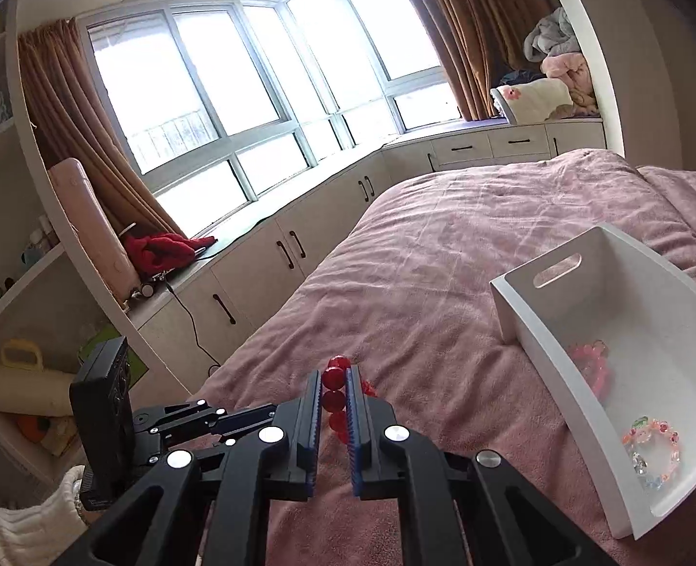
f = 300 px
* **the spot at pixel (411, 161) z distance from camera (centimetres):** 178
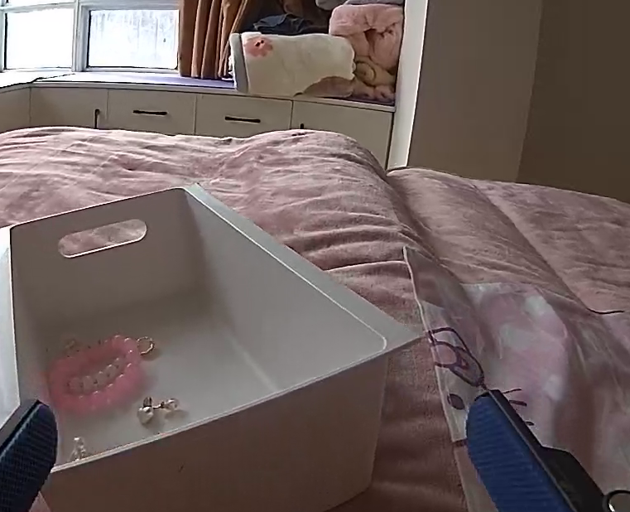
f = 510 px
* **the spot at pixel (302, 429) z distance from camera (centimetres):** 21
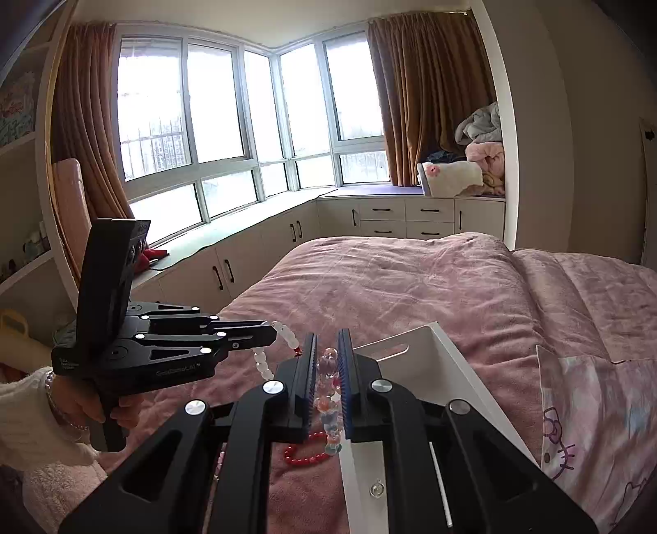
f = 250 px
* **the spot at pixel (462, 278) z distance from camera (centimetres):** 58
